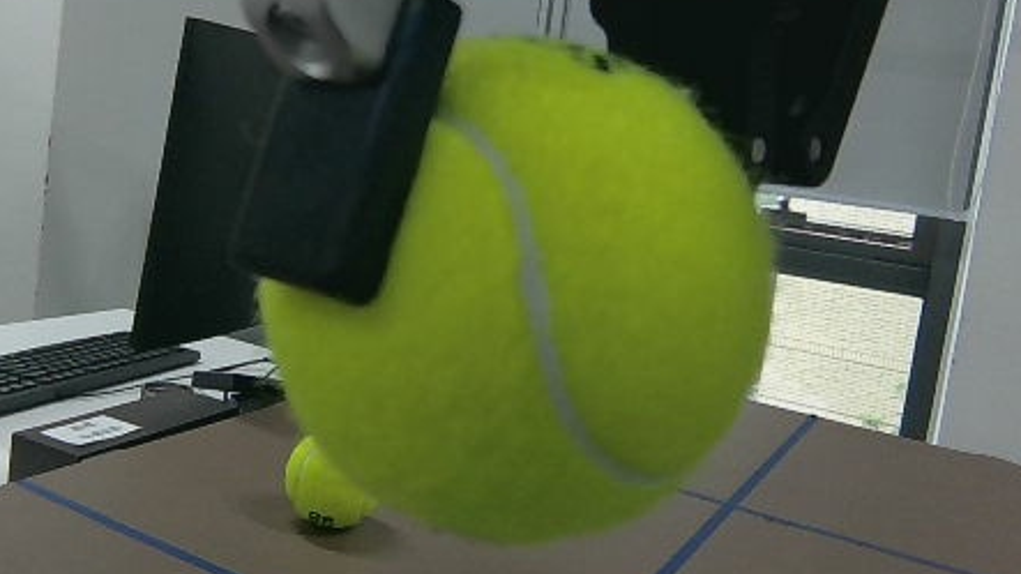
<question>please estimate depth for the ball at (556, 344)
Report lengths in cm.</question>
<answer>12.2 cm.</answer>
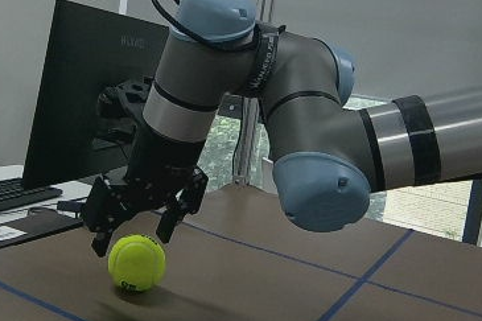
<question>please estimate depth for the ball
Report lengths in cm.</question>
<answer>71.5 cm.</answer>
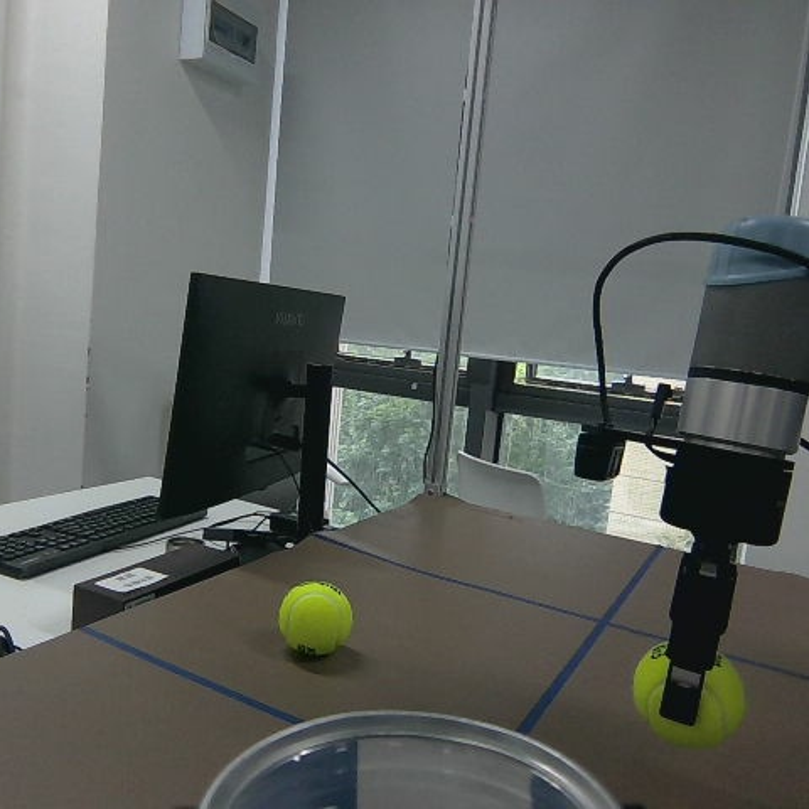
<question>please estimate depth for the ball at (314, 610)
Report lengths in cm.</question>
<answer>70.9 cm.</answer>
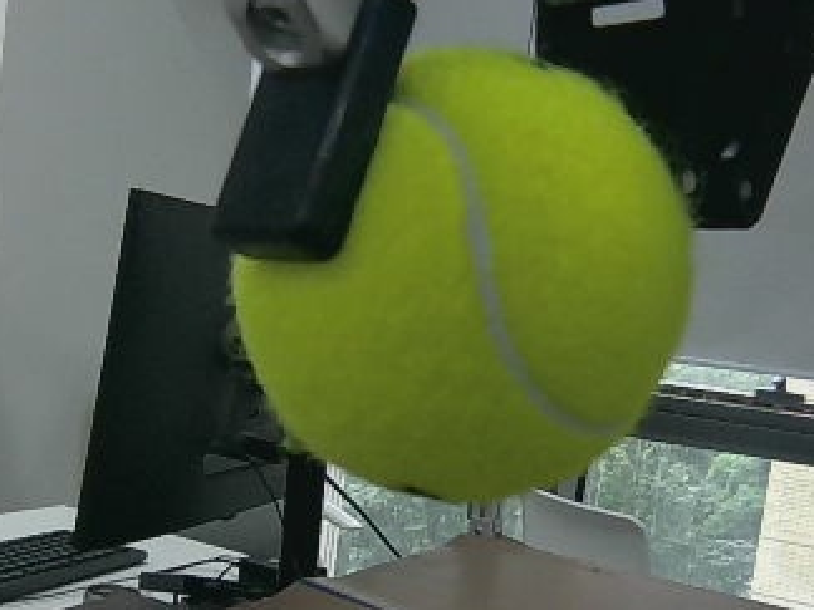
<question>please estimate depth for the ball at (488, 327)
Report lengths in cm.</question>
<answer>16.2 cm.</answer>
